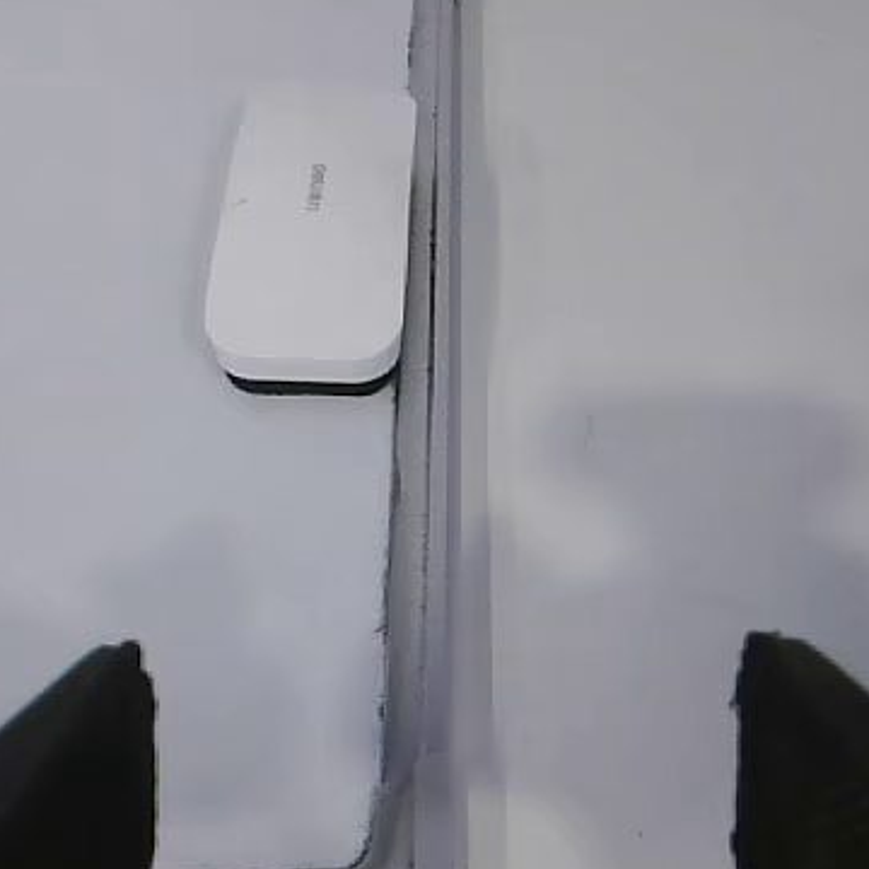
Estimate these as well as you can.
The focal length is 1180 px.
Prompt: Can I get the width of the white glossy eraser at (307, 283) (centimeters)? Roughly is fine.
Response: approximately 6 cm

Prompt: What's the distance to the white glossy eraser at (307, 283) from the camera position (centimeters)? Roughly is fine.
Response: approximately 37 cm

